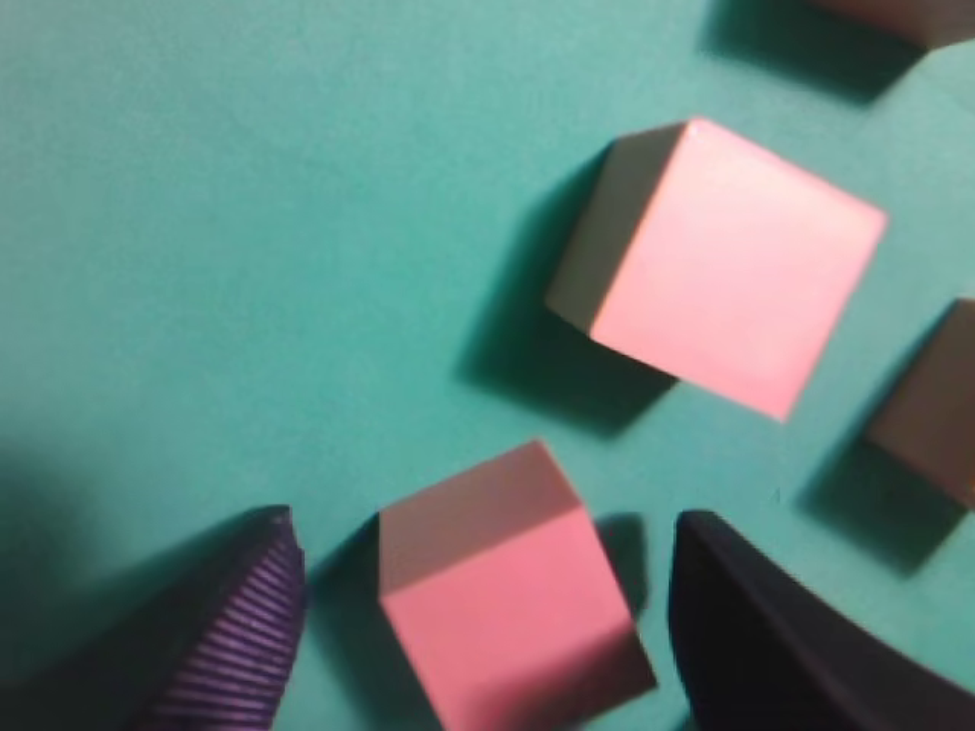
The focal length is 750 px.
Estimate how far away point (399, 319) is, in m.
0.12
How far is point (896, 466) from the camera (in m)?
0.14
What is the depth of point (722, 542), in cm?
10.2
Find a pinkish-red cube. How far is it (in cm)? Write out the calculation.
Position in the image: (509, 609)
Endpoints: (402, 650), (607, 558)
Size in pixels = √((607 - 402)² + (650 - 558)²) = 225 px
Physical size ≈ 3.0 cm
Depth = focal length · physical size / size in pixels = 750 · 3.0 / 225 = 10.0 cm
